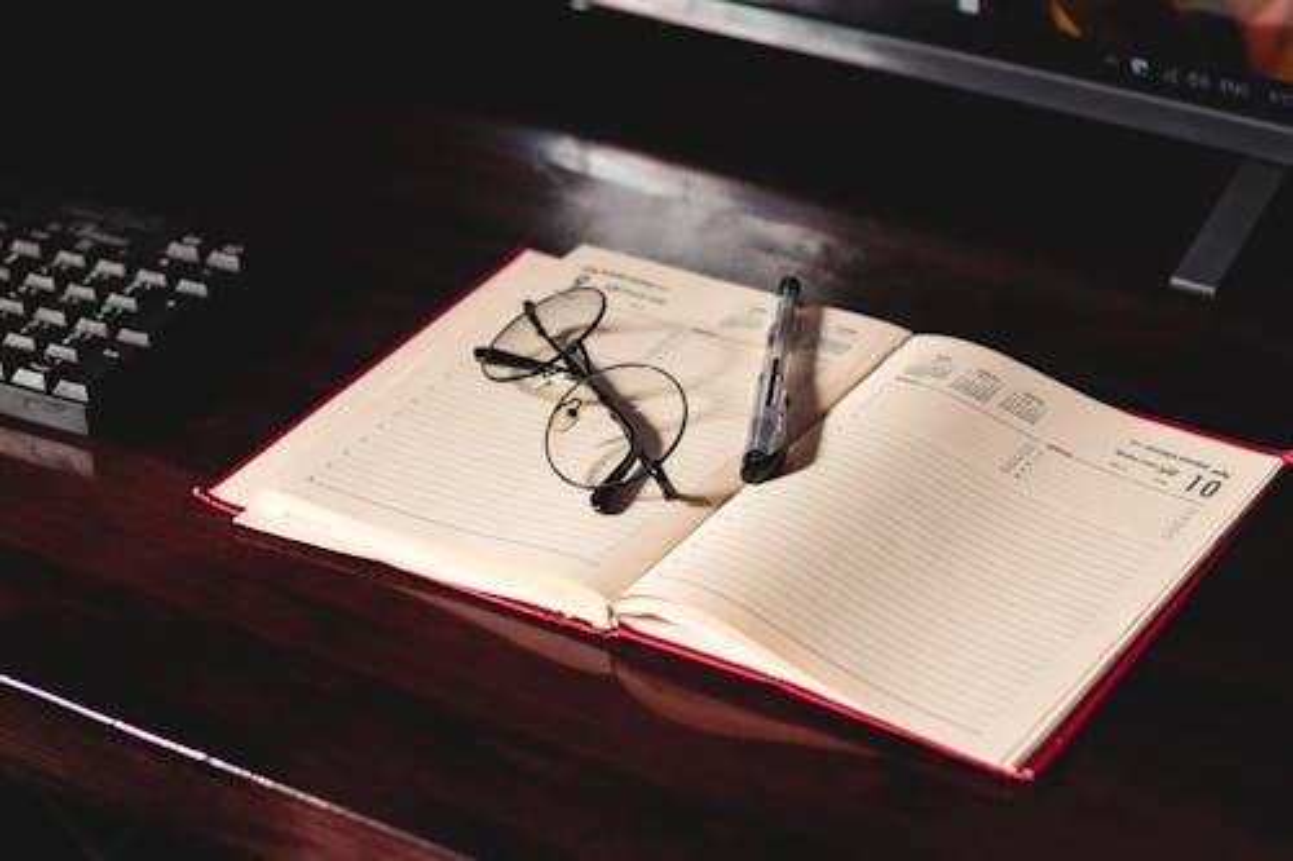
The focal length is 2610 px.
What's the depth to the black pen?
951 mm.
depth of the notebook page seen at column 487, row 443
951 mm.
Using depth, how far is the black pen seen at column 771, row 394 from the notebook page seen at column 487, row 443?
105 mm.
The monitor stand is how far from the camera?
1082 mm.
